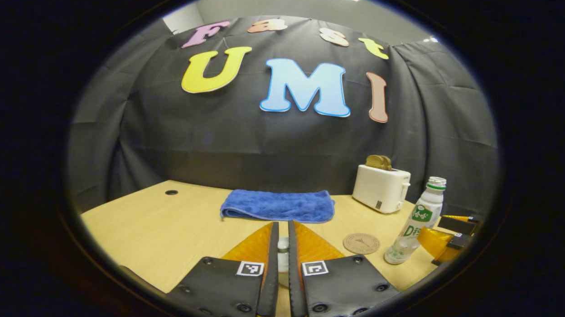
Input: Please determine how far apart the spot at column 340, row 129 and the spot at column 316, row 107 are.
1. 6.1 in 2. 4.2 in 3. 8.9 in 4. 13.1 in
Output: 1
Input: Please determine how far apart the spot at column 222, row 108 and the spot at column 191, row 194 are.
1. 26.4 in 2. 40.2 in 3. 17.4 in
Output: 3
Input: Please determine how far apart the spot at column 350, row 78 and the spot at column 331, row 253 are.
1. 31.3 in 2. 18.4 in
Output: 1
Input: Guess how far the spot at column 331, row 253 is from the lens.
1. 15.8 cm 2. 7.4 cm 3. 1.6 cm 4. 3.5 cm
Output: 2
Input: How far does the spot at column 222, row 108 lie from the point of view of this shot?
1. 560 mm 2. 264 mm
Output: 1
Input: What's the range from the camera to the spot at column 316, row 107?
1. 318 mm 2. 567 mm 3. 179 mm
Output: 2
